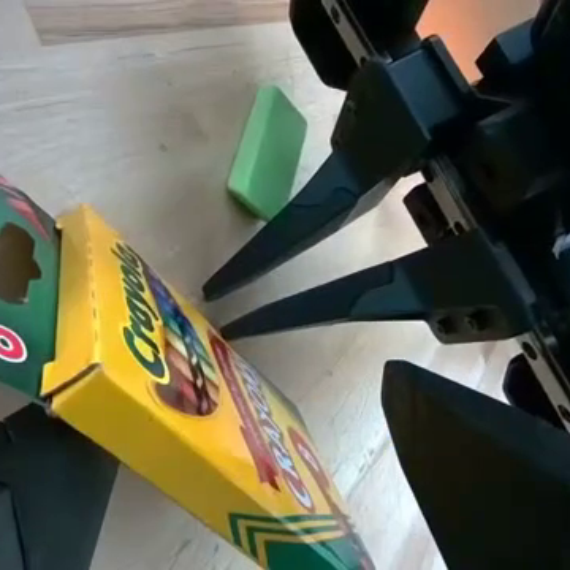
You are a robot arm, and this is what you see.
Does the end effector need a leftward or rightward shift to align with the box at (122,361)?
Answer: left
